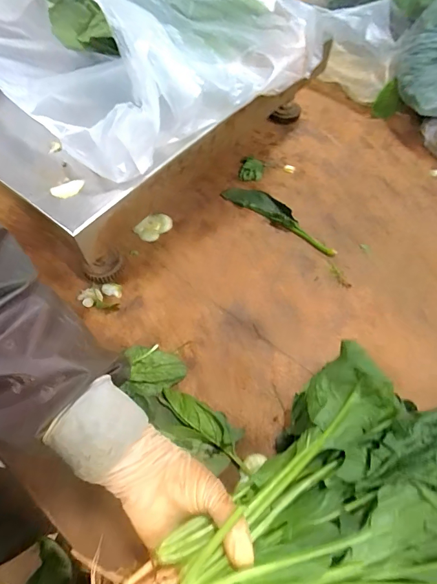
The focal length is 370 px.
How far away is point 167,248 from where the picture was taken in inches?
19.58

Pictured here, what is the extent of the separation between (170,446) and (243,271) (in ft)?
0.813

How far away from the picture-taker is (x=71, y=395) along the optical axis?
10.59 inches

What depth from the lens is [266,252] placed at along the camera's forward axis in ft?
1.632

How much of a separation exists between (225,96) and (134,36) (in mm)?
103

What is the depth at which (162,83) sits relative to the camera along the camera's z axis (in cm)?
32.5

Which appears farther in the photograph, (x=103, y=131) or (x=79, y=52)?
(x=79, y=52)

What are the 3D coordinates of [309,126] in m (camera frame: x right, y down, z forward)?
(0.158, -0.285, 0.632)

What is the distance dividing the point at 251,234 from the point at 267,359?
18.5 centimetres

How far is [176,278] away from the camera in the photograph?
18.64 inches

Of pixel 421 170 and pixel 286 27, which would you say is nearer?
pixel 286 27

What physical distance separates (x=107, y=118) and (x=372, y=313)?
368mm

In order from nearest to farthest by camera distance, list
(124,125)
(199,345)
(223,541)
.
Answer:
(223,541)
(124,125)
(199,345)

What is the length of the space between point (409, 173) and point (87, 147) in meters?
0.481

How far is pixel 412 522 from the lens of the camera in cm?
27.0

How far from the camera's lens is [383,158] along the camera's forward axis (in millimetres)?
597

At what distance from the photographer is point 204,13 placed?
0.417 meters

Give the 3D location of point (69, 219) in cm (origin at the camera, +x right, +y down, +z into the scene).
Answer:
(-14.3, -7.0, 35.2)

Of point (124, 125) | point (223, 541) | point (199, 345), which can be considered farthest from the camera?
point (199, 345)

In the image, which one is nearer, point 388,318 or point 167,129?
point 167,129

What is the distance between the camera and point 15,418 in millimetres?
263

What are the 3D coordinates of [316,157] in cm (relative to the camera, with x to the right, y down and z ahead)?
(16.0, -22.0, 59.7)

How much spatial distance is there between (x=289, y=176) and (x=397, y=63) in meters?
0.266
